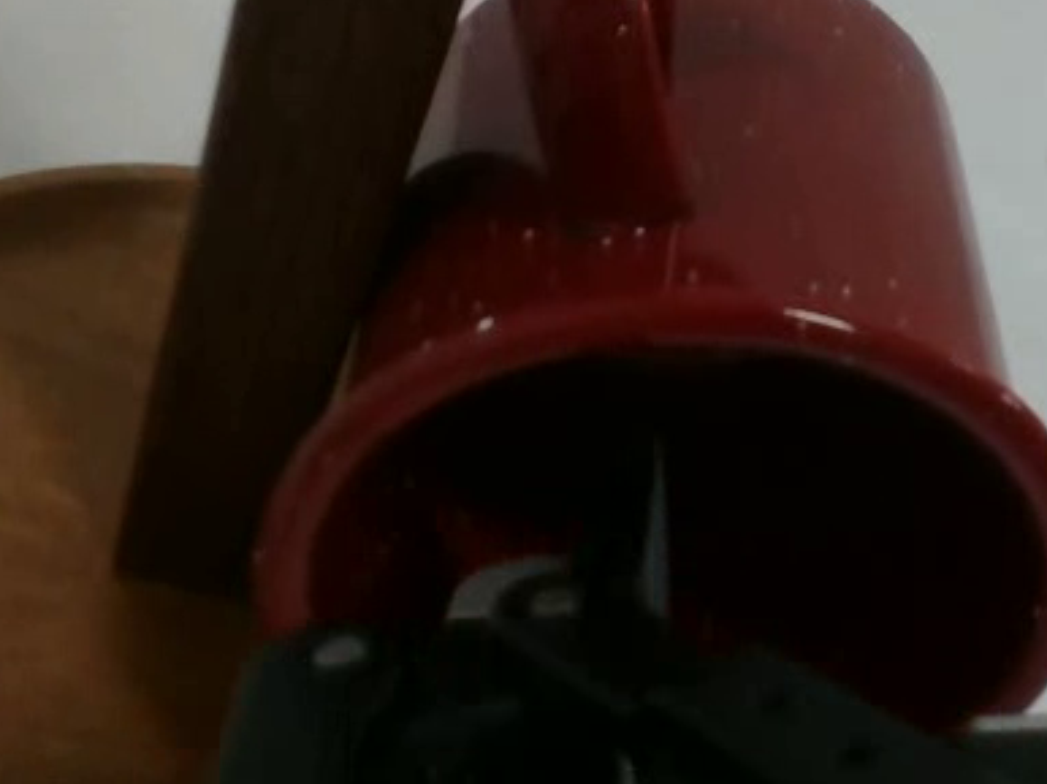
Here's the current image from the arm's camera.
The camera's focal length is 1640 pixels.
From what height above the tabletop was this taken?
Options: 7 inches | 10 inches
10 inches
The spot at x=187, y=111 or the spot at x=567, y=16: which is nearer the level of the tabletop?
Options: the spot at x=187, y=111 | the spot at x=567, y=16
the spot at x=187, y=111
